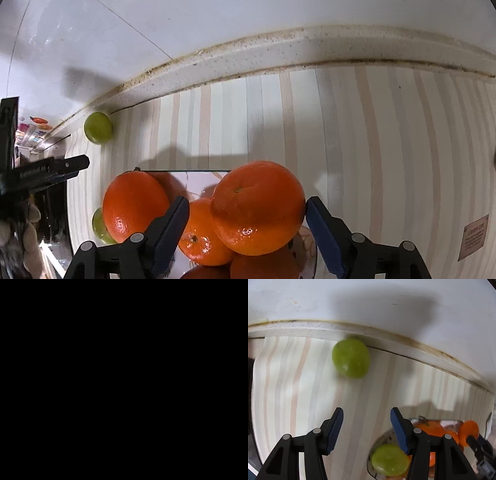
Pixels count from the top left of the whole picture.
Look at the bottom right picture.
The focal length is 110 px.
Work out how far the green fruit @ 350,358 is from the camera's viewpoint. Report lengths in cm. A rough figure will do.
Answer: It's 13 cm away.
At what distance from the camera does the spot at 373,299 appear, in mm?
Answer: Somewhere near 88 mm.
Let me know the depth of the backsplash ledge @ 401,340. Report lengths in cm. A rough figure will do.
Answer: Its depth is about 15 cm.
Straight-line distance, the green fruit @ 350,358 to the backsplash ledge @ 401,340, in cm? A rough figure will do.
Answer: About 8 cm.
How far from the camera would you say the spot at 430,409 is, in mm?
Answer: The spot at 430,409 sits about 194 mm away.
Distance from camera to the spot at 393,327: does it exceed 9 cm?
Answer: Yes
